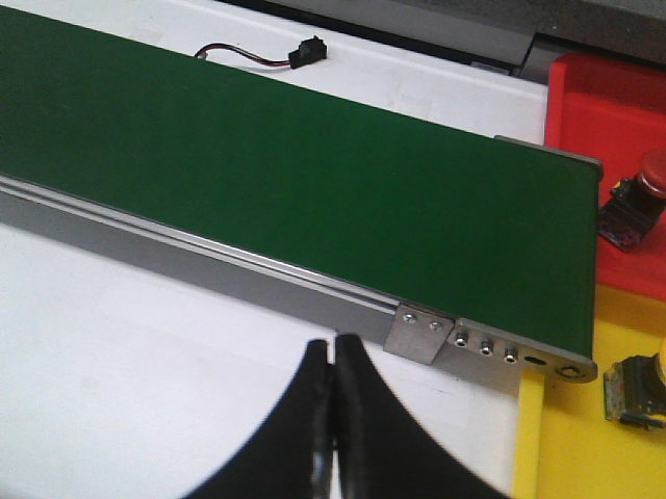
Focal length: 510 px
Based on this camera view, which vertical direction (up or down) moves the gripper toward the yellow plastic tray at (574, 452)? Return JSON.
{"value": "down"}
To get to the round red domed button cap at (652, 161), what vertical direction in the photo does the yellow plastic tray at (574, 452) need to move in? Return JSON.
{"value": "up"}
Looking at this photo, which direction (right or left) should the gripper shift to line up with the yellow plastic tray at (574, 452)? Return JSON.
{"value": "right"}
Does moving the gripper forward 7 centimetres result in the fingertips stopping short of the yellow plastic tray at (574, 452)? Return JSON.
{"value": true}
If the gripper were moved 40 centimetres forward, would its fingertips stop short of the round red domed button cap at (652, 161)? Return JSON.
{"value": false}
